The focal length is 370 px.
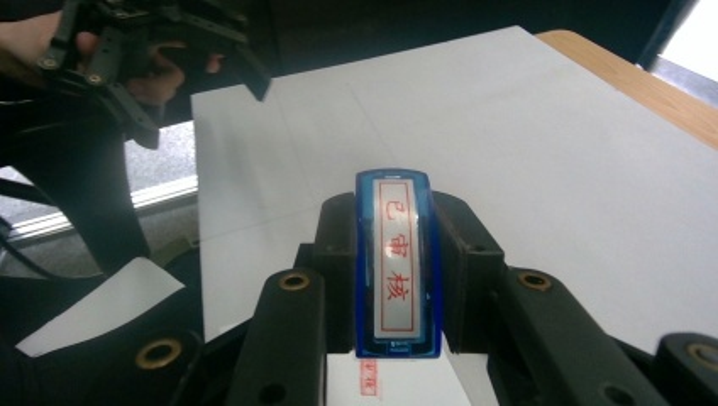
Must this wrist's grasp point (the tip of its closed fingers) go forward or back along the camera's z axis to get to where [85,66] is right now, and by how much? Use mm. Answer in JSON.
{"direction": "forward", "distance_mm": 114}

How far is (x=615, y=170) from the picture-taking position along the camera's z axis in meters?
0.35

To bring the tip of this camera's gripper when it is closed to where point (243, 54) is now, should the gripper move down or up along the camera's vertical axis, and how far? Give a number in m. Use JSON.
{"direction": "up", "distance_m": 0.117}

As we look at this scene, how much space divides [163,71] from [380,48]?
90.3 cm

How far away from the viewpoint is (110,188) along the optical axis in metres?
0.42

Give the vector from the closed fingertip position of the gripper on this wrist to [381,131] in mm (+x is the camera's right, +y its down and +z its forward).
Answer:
(18, -87, 303)

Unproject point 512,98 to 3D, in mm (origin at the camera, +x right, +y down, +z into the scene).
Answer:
(185, -124, 441)

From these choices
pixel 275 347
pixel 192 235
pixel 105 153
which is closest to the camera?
pixel 275 347

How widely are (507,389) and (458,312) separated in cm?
1.6

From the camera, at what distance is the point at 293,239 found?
0.32 metres

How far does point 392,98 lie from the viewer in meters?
0.46

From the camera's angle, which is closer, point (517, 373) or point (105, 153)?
point (517, 373)

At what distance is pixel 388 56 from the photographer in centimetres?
52.8

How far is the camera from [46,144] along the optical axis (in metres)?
0.35

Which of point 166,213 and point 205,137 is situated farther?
point 166,213

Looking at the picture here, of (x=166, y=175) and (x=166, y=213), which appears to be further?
(x=166, y=175)

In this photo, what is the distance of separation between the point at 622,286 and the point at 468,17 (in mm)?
1025

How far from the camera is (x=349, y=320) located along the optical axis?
7.7 centimetres

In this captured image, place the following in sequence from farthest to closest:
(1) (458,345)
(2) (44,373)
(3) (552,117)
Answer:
(3) (552,117) > (2) (44,373) > (1) (458,345)

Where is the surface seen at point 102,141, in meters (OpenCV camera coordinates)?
(-0.261, -0.062, 0.372)

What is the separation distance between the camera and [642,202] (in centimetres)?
32.7

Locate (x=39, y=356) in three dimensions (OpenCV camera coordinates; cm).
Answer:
(-23.4, 11.3, 26.8)

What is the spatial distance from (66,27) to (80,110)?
0.484 ft

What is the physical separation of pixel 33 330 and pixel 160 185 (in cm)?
123.6

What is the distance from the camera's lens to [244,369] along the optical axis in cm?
5.0

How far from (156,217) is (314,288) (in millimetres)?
1424

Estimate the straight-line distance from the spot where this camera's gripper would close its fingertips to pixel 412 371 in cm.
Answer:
16.9
